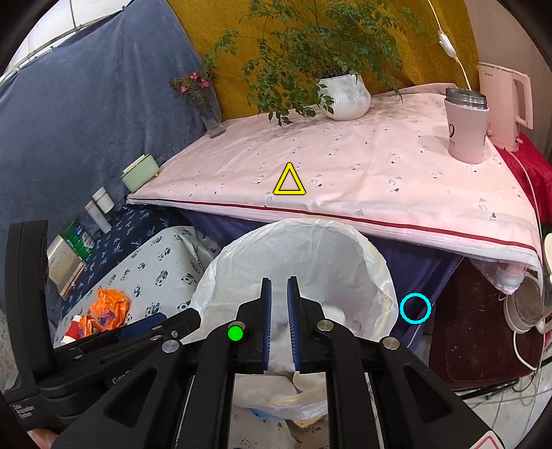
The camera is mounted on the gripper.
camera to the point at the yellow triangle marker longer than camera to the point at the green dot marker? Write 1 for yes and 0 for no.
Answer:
1
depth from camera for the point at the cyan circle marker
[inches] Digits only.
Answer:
20.1
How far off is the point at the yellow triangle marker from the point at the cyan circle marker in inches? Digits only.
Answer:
20.6
